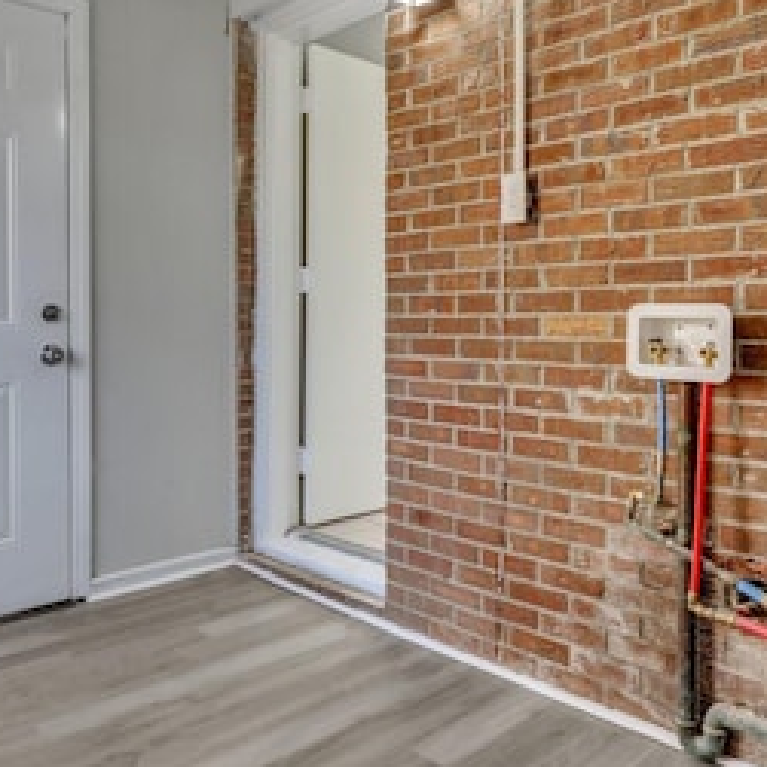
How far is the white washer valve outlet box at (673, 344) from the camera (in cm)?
187.8
